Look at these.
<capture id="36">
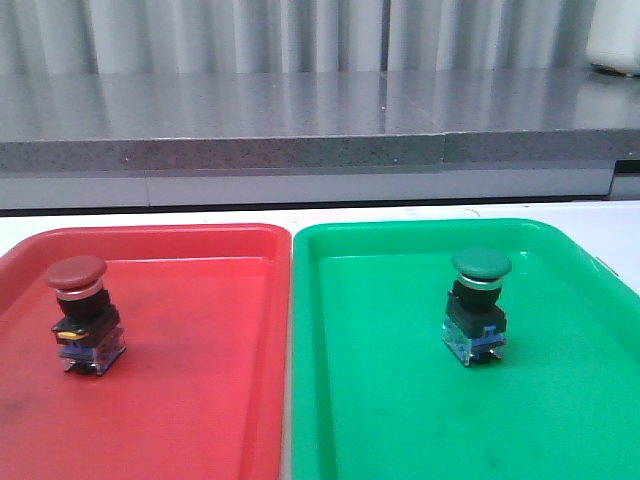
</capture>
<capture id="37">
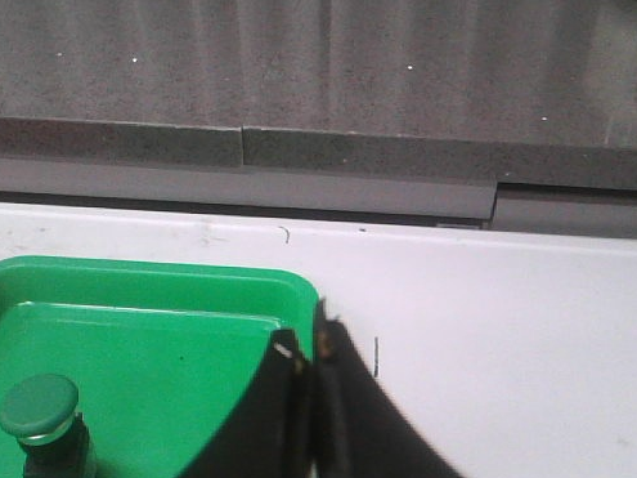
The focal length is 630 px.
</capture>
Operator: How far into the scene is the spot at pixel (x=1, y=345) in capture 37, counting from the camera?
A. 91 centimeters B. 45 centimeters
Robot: B. 45 centimeters
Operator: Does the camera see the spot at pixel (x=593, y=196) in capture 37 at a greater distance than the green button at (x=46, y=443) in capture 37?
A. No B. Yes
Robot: B. Yes
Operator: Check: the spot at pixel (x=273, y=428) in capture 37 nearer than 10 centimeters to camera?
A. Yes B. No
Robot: A. Yes
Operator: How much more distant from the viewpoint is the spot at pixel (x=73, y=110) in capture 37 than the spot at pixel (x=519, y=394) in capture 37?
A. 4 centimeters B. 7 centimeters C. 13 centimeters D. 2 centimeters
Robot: C. 13 centimeters
